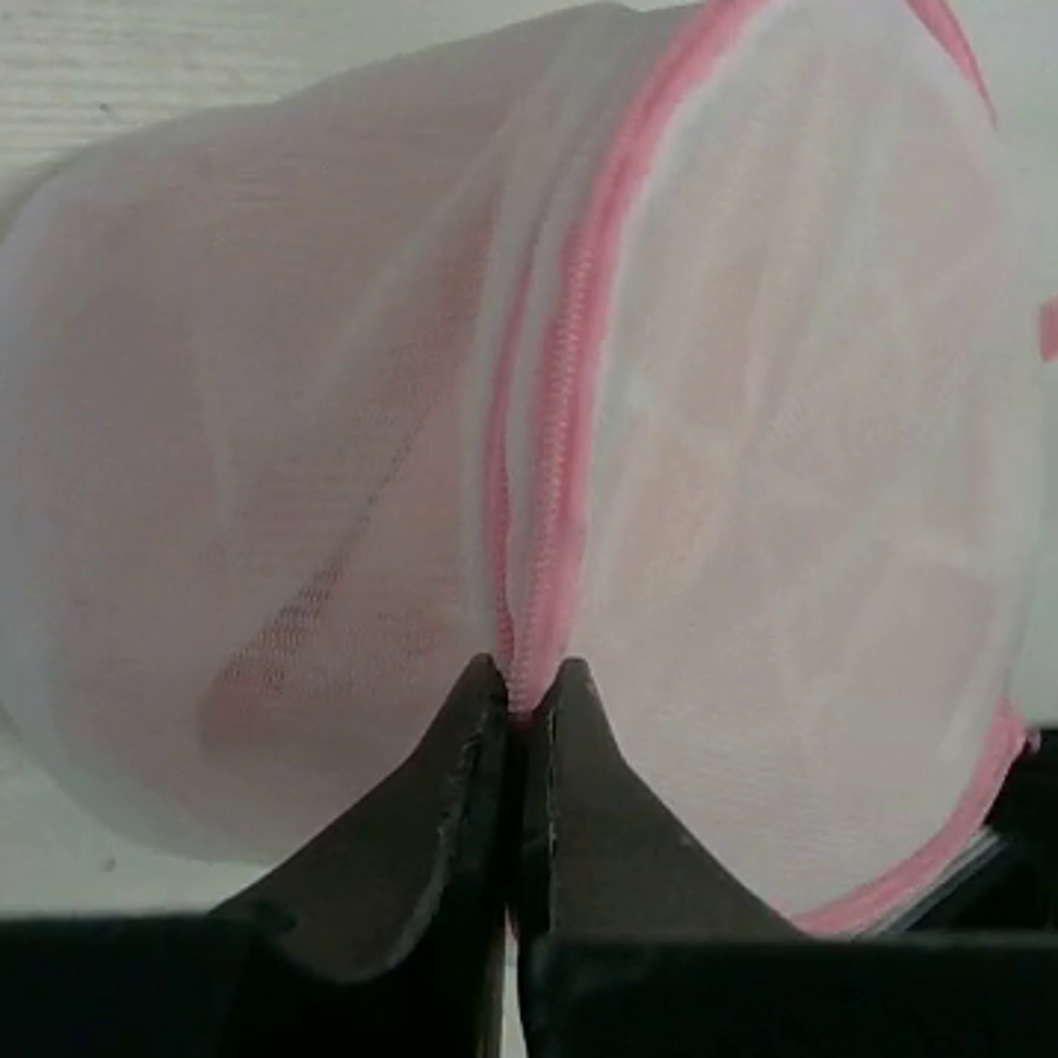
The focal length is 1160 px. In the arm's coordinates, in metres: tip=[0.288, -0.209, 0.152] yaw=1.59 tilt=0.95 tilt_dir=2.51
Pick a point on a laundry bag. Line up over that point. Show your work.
Laundry bag: at (305, 429)
Spot straight below the gripper: (376, 594)
Error right in the picture ≈ 0.000 m
Error up in the picture ≈ 0.024 m
Picture right, in the arm's axes = (cos(yaw), sin(yaw)) = (cos(1.59), sin(1.59)) = (-0.019, 1.000)
Picture up, in the arm's axes = (-sin(yaw), cos(yaw)) = (-1.000, -0.019)
Move = error right × picture right + error up × picture up = 0.000 × (-0.019, 1.000) + 0.024 × (-1.000, -0.019) = (-0.024, 0.000) m
Goal = tip + move = (0.288, -0.209) + (-0.024, 0.000) = (0.264, -0.209) m
Length of the move = √((-0.024)² + 0.000²) = 0.024 m
Lined up before moving (within 0.02 m)? 0.024 ≥ 0.02, so no
